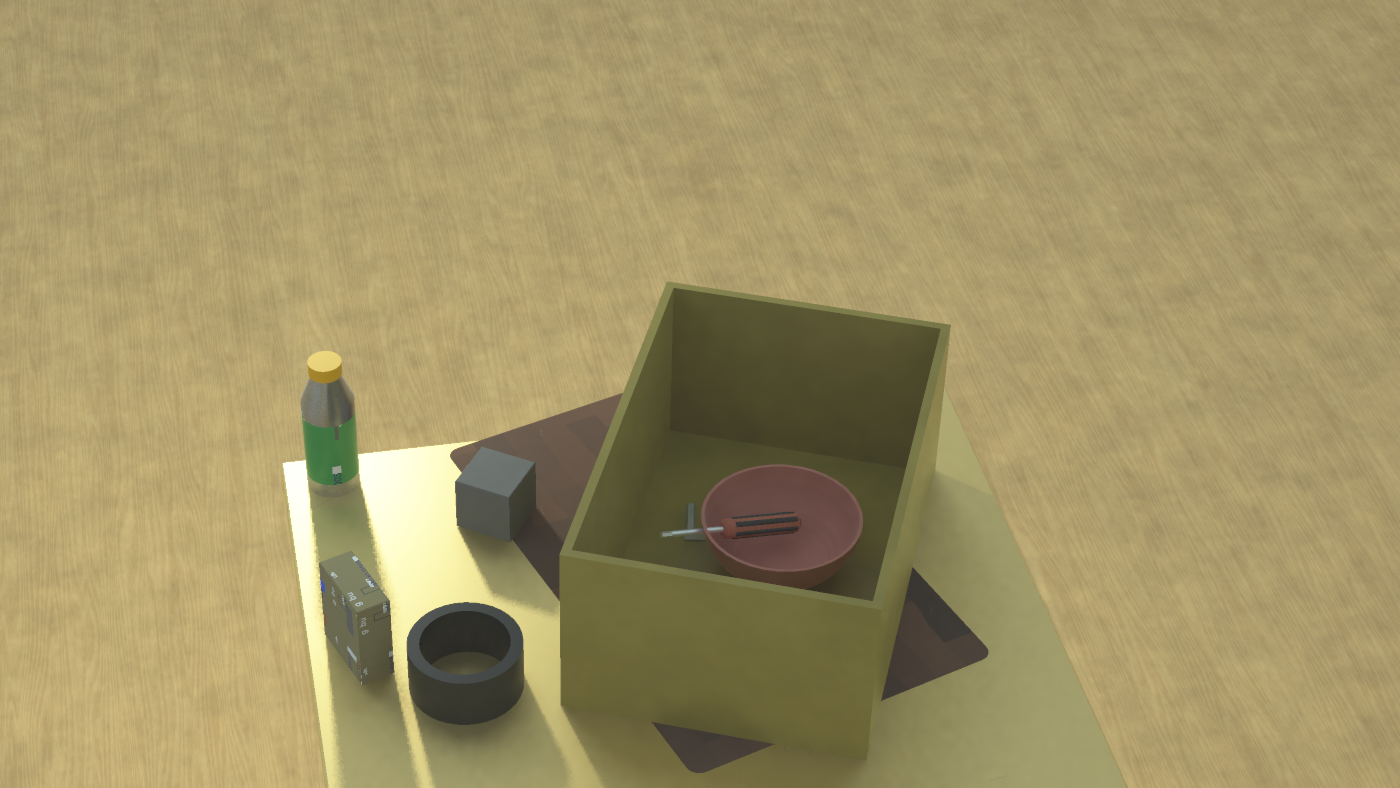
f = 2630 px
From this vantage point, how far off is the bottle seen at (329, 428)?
Somewhere near 2.35 m.
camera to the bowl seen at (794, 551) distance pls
The bowl seen at (794, 551) sits about 2.35 m away.
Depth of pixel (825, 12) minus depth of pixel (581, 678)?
My estimate is 2.55 m.
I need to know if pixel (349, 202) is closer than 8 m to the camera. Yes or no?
Yes
